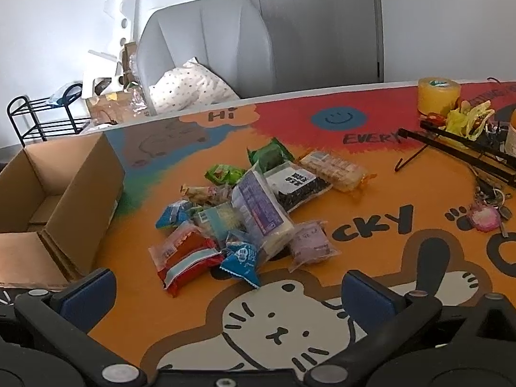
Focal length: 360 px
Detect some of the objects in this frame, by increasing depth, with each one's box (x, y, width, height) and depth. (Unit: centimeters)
- pink keychain: [468, 202, 34, 30]; 33.1 cm
- blue snack bag: [220, 241, 40, 47]; 33.7 cm
- white purple snack package: [232, 166, 63, 99]; 35.3 cm
- red snack bag: [149, 222, 74, 75]; 37.8 cm
- blue snack bag: [155, 200, 38, 29]; 41.1 cm
- green snack bag: [205, 164, 42, 22]; 47.4 cm
- green snack bag: [248, 137, 47, 36]; 47.9 cm
- yellow tape roll: [418, 78, 43, 39]; 50.0 cm
- black metal rack: [7, 82, 83, 65]; 225.6 cm

